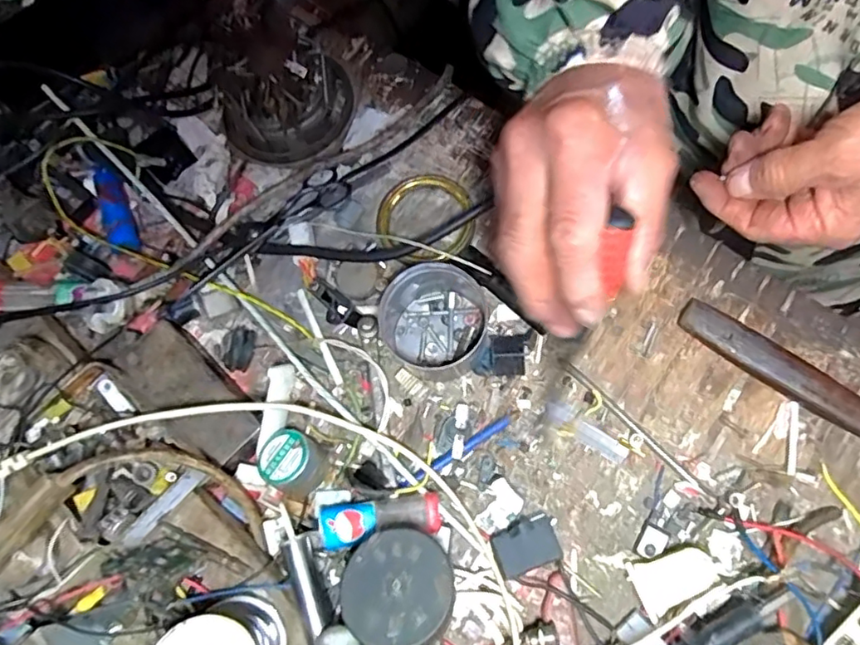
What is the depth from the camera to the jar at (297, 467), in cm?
36.3
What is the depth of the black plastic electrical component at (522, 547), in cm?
34.9
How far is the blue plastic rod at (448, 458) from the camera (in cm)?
36.9
